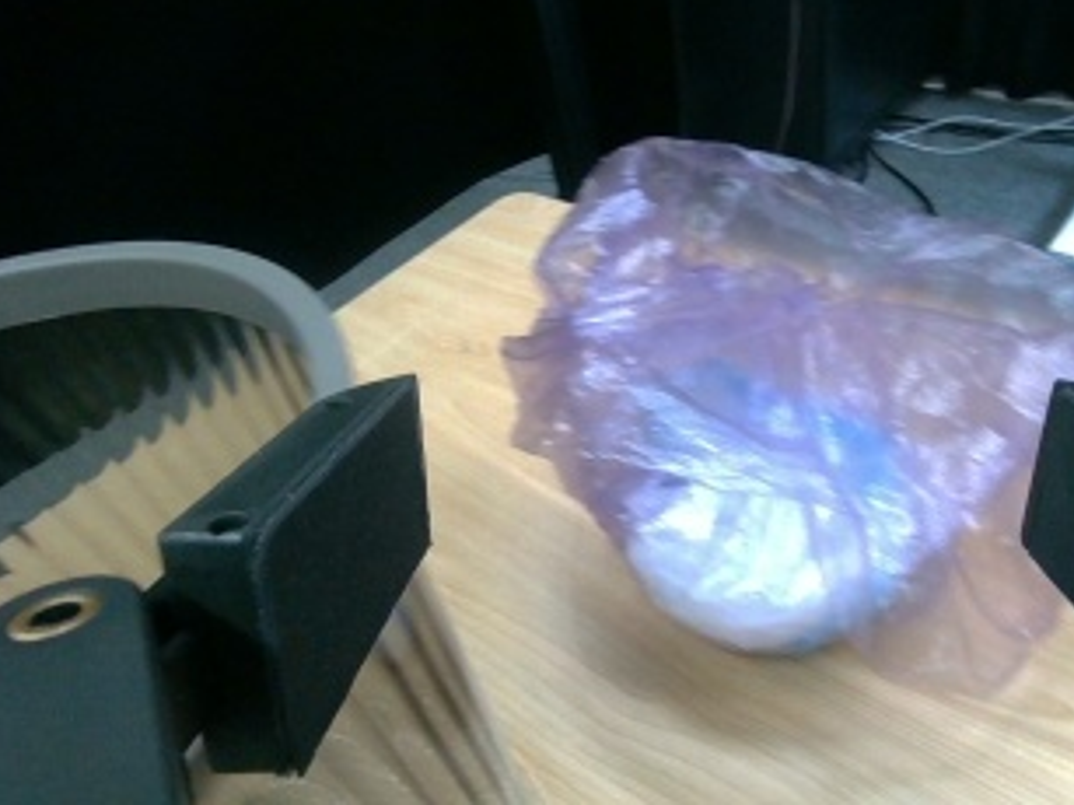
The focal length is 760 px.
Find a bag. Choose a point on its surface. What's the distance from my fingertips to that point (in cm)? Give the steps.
Where the fingertips would meet: at (709, 428), depth: about 11.2 cm
Bag: at (802, 439), depth: about 31.3 cm
Ahead = object depth - fingertip depth = 31.3 - 11.2 = 20.1 cm
Right of the fingertips: about 5.4 cm
Down from the fingertips: about 1.6 cm
Total distance = sqrt(ahead^2 + right^2 + down^2) = sqrt(20.1^2 + 5.4^2 + 1.6^2) = 20.9 cm
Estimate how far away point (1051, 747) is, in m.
0.32
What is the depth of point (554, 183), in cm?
171.0
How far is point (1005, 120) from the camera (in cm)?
193.6
